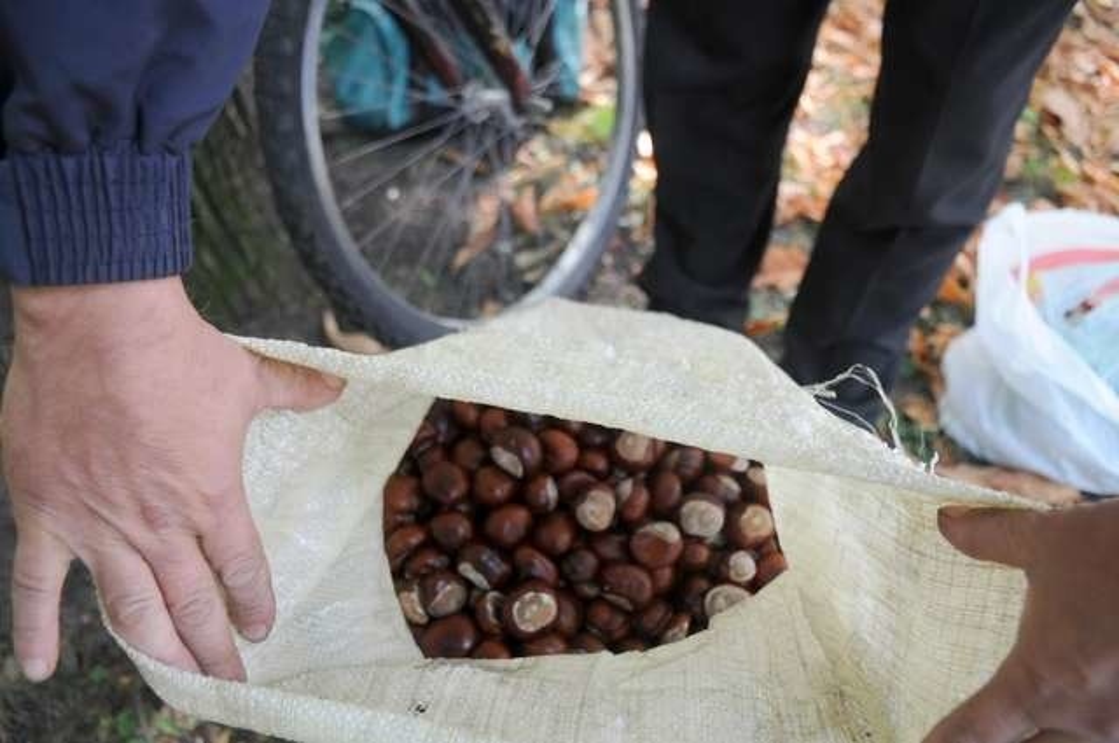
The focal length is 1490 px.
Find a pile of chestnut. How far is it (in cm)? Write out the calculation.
Pixel: (567, 534)
Edges: (385, 530), (777, 544)
Apparent size = sqrt((777 - 385)**2 + (544 - 530)**2) = 392 px
Real size ~ 25.0 cm
Depth = focal length * real size / apparent size = 1490 * 25.0 / 392 = 95.0 cm
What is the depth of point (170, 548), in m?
0.696
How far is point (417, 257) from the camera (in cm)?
138.9
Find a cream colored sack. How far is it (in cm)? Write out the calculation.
Pixel: (703, 687)
Edges: (130, 652), (1018, 576)
Apparent size = sqrt((1018 - 130)**2 + (652 - 576)**2) = 891 px
Real size ~ 48.9 cm
Depth = focal length * real size / apparent size = 1490 * 48.9 / 891 = 81.8 cm
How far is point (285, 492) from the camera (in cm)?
83.4
